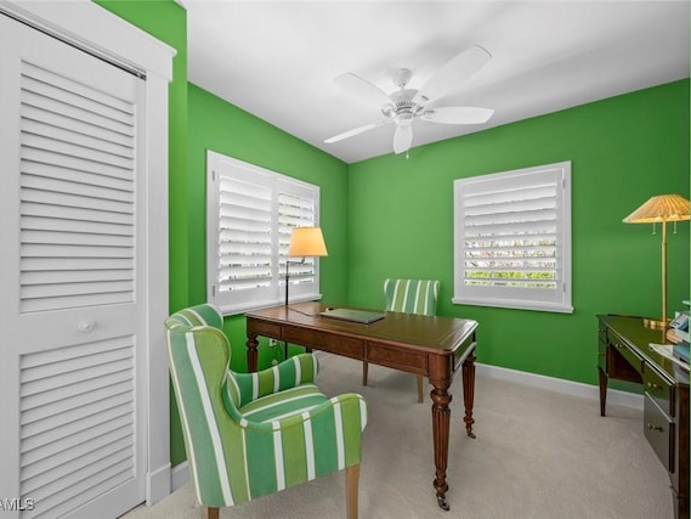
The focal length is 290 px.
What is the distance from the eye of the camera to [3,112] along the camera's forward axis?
1047 mm

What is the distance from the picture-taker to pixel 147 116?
145 centimetres

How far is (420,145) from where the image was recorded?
139 inches

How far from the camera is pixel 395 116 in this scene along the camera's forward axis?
220 cm

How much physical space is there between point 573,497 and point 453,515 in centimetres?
69

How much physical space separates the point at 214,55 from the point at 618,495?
3587 mm

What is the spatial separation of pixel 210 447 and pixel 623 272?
10.8ft

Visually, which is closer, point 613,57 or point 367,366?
point 613,57

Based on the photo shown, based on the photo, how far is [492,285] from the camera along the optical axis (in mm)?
3116

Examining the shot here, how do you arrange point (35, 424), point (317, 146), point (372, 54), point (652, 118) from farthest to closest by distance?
point (317, 146) → point (652, 118) → point (372, 54) → point (35, 424)

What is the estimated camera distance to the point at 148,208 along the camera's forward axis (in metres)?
1.45

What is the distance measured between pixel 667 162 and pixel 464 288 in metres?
1.88

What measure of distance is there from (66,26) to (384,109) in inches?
70.1

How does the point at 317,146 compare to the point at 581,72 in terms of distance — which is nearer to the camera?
the point at 581,72

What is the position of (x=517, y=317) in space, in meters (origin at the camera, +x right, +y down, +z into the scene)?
(1.75, 0.60, 3.00)

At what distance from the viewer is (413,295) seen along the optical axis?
10.4 ft

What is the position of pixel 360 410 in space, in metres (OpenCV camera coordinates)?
(0.06, 0.65, 1.26)

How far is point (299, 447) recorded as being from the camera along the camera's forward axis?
1.17 m

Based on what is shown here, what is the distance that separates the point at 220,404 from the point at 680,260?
11.0 feet

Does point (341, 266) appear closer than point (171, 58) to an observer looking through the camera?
No

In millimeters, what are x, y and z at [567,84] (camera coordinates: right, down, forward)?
(1775, -1398, 2368)

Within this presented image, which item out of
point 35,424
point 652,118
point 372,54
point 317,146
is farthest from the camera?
point 317,146

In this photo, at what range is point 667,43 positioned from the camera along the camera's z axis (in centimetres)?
191
